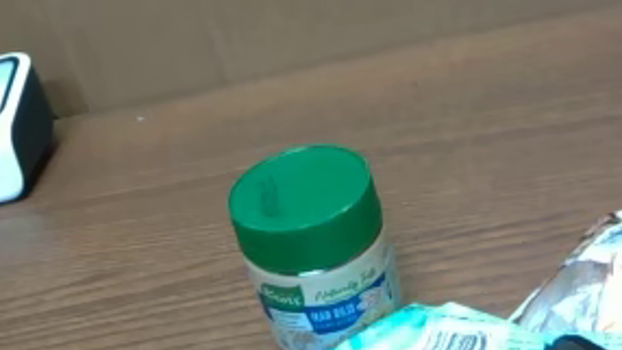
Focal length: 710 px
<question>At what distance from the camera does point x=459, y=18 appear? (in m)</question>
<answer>~0.586 metres.</answer>
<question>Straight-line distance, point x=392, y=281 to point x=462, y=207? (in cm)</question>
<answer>~10.0 centimetres.</answer>
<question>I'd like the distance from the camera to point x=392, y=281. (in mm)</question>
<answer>~328 millimetres.</answer>
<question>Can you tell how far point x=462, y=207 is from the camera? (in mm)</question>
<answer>~411 millimetres.</answer>
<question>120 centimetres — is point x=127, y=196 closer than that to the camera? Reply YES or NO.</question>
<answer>YES.</answer>
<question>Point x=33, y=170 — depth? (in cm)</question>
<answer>~58.2 centimetres.</answer>
